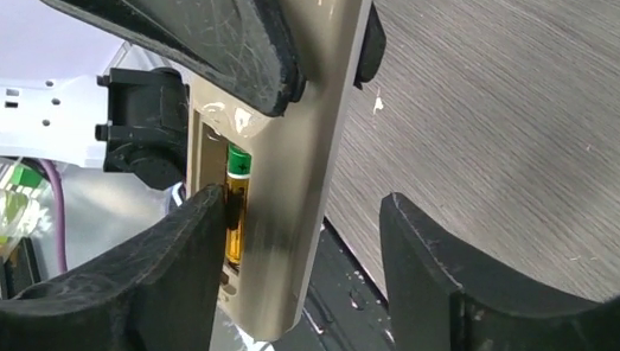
the spot at (140, 333) distance from viewpoint: 2.9 in
the spot at (106, 210) vs the spot at (147, 31) nearer camera: the spot at (147, 31)
closer to camera (the spot at (202, 62) vs the spot at (474, 102)): the spot at (202, 62)
depth at the spot at (517, 254): 13.4 in
depth to the spot at (562, 69): 13.5 in
distance from the spot at (517, 254) to the spot at (202, 62): 11.3 in
